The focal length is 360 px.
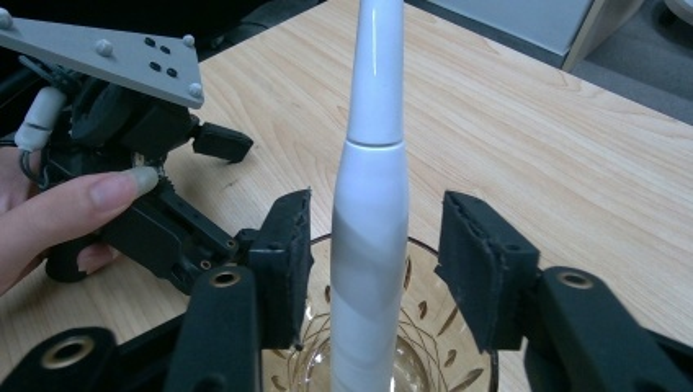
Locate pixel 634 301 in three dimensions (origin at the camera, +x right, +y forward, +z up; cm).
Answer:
(16.9, 20.6, -6.2)

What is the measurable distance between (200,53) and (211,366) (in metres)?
1.524

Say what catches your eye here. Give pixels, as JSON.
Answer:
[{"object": "cup", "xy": [442, 360]}]

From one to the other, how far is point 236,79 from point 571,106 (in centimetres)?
30.8

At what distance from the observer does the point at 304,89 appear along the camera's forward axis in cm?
33.7

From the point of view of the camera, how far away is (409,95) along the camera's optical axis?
1.056ft

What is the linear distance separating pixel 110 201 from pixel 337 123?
0.631 ft

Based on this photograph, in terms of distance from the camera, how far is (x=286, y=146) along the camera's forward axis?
29.6 centimetres

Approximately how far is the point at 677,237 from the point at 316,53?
0.333m

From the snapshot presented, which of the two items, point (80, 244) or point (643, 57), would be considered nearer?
point (80, 244)

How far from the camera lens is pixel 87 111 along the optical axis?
0.539ft

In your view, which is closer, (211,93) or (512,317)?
(512,317)

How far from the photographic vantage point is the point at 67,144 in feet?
0.534

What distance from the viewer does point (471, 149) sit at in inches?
11.05

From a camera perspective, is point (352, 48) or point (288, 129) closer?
point (288, 129)

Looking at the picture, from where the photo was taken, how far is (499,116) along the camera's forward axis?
30.0 centimetres

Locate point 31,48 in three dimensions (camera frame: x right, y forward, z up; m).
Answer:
(-0.102, 0.114, 0.048)

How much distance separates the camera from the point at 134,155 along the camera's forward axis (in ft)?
0.573
